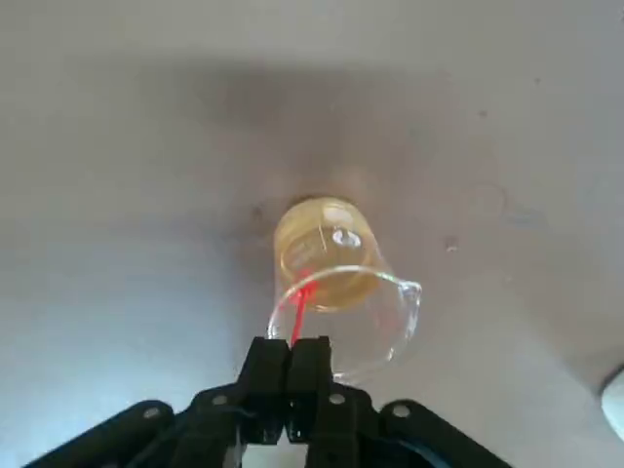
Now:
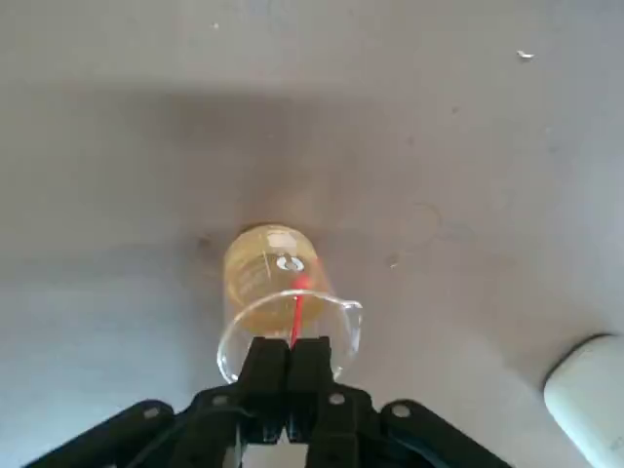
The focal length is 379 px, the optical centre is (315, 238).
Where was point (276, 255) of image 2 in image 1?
[332, 229]
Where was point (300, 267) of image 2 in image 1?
[357, 243]
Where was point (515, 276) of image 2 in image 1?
[583, 270]
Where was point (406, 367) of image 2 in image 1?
[453, 356]
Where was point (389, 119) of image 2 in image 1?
[461, 89]
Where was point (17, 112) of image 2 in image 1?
[83, 71]
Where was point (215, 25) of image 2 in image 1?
out of view
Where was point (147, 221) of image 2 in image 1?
[202, 188]
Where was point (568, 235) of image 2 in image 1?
out of view
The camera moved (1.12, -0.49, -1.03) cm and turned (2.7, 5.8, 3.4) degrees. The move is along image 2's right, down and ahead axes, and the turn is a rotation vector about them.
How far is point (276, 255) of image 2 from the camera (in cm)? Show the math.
Same point in image 1: (332, 229)
Lens distortion: small
Without the rotation = (332, 229) rotated by (-2.7, -5.8, -3.4) degrees = (294, 247)
Parallax in x = 294 - 276 = 18 px
Pixels from centre = 294 - 315 = -21 px
Depth = (focal length · move right - pixels from centre · move ahead) / parallax = (379 · 1.12 - (-21) · (-1.03)) / 18 = (424.48 - 21.63) / 18 = 402.85 / 18 = 22.4 cm
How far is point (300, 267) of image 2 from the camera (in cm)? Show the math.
Same point in image 1: (357, 243)
Lens distortion: small
Without the rotation = (357, 243) rotated by (-2.7, -5.8, -3.4) degrees = (319, 259)
Parallax in x = 319 - 300 = 19 px
Pixels from centre = 319 - 315 = 4 px
Depth = (focal length · move right - pixels from centre · move ahead) / parallax = (379 · 1.12 - 4 · (-1.03)) / 19 = (424.48 - (-4.12)) / 19 = 428.6 / 19 = 22.6 cm
